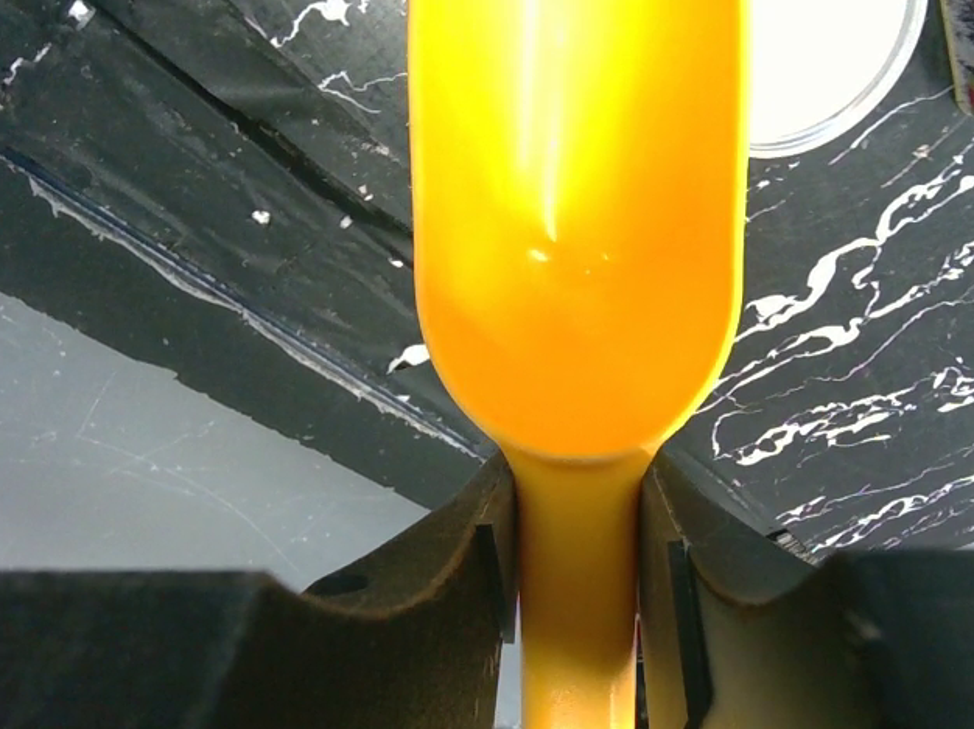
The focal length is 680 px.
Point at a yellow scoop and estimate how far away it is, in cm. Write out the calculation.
Location: (576, 86)
Endpoints: (436, 366), (723, 362)
Span in the image = √((723 − 436)² + (366 − 362)²) = 287 px
Actual span ≈ 5.2 cm
Distance = focal length × actual span ÷ span in the image = 680 × 5.2 ÷ 287 = 12.3 cm
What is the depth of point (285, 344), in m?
0.292
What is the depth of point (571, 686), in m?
0.129
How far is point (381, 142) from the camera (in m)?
0.235
